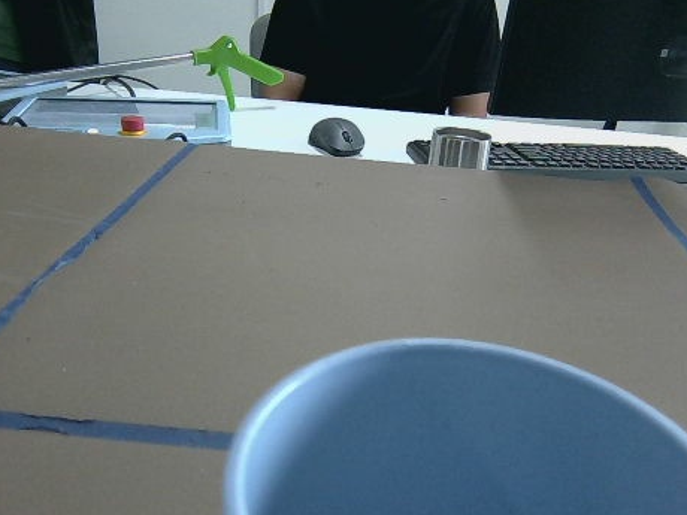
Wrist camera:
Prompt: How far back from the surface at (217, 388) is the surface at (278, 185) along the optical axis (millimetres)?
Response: 255 mm

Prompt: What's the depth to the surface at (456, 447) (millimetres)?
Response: 137 mm

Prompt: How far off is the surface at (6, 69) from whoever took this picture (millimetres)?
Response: 1569 mm

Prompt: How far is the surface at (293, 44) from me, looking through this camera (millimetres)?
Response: 1456 mm

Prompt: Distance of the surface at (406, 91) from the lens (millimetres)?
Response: 1454 mm

